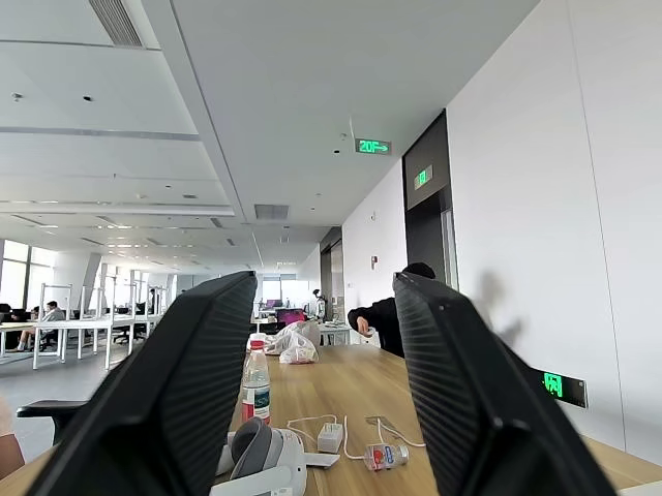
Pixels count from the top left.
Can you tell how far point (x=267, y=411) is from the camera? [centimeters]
70.2 cm.
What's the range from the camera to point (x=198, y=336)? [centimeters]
6.3 cm.
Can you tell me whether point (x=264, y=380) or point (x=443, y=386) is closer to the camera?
Point (x=443, y=386).
